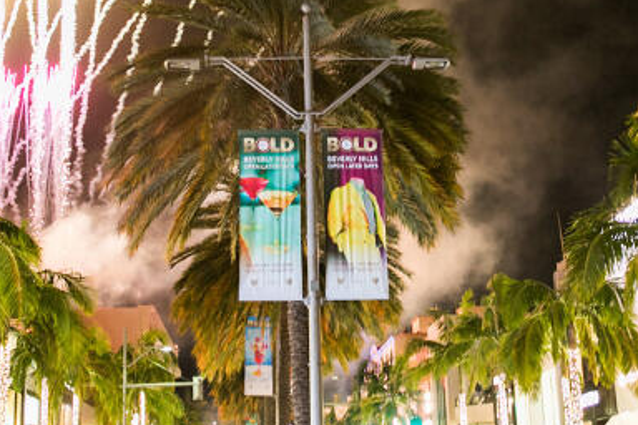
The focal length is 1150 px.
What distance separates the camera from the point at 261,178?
58.6 feet

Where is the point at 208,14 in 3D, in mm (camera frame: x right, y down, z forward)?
(-2373, -4261, 24477)

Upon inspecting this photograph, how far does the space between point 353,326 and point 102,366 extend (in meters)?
36.1

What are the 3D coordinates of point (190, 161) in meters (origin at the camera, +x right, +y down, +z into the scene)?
(-2.81, -1.11, 25.09)

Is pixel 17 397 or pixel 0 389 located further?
pixel 17 397

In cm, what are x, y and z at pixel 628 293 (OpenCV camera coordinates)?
(703, 181, 2662)

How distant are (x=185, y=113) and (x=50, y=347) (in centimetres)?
1539

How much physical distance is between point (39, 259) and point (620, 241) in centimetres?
1482

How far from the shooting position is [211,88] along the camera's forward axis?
2434 cm

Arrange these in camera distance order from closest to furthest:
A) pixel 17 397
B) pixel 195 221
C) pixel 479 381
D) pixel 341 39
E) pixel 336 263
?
1. pixel 336 263
2. pixel 341 39
3. pixel 195 221
4. pixel 479 381
5. pixel 17 397

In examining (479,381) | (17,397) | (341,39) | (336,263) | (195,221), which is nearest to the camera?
(336,263)

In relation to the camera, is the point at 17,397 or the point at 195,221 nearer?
the point at 195,221

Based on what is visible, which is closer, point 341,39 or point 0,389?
point 341,39

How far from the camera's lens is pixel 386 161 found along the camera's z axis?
25001 millimetres

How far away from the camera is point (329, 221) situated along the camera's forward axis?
1812 centimetres

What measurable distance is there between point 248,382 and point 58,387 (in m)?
13.5

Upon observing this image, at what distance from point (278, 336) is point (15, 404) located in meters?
36.8

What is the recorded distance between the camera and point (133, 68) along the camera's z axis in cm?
2402

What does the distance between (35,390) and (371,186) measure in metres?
48.6

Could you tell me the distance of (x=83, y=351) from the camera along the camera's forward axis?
4332 cm

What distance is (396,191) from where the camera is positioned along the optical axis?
26587mm

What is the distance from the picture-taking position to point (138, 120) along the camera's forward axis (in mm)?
24358

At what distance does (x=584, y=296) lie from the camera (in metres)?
25.3
